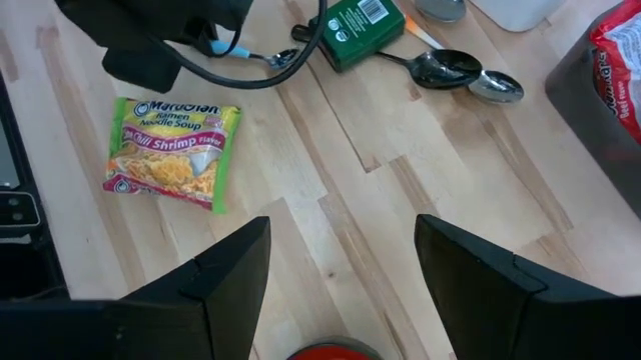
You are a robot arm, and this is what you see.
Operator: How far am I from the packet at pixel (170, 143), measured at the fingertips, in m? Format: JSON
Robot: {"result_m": 0.270}
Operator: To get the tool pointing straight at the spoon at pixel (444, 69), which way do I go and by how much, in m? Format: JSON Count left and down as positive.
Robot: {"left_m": -0.109, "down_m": -0.044}
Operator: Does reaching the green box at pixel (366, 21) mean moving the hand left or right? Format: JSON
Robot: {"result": "right"}
